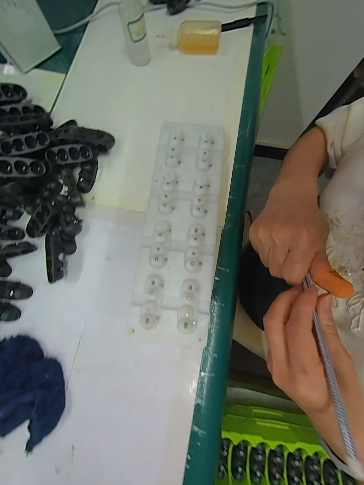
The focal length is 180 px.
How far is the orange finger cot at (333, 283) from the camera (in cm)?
15.6
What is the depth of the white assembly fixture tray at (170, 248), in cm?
25.1
